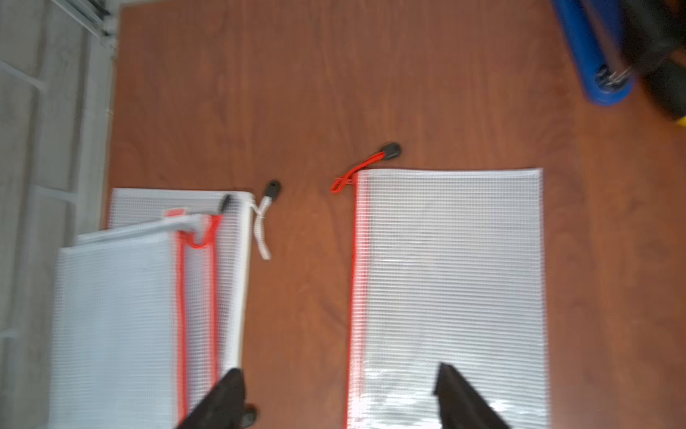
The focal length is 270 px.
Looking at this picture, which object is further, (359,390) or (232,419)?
(359,390)

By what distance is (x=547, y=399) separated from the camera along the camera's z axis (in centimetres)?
23.2

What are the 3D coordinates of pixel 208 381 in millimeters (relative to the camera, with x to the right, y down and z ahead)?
(-138, 161, 277)

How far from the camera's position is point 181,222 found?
310 millimetres

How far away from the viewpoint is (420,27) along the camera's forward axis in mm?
303

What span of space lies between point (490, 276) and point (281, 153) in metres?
0.245

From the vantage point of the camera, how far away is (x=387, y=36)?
1.008ft

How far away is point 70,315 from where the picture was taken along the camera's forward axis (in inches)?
12.54

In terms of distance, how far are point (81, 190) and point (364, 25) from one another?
40.4cm

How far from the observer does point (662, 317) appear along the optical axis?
22.7 cm

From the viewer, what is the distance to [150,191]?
325 millimetres

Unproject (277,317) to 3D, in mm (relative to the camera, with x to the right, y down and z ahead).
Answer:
(-67, 100, 279)

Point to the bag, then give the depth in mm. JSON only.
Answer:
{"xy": [447, 304], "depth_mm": 254}

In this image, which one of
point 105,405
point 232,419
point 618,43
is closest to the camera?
point 232,419

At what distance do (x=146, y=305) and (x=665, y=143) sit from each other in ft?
1.778

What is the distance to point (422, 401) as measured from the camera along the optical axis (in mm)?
246

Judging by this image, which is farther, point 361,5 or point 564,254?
point 361,5

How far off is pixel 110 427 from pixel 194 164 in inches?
11.09
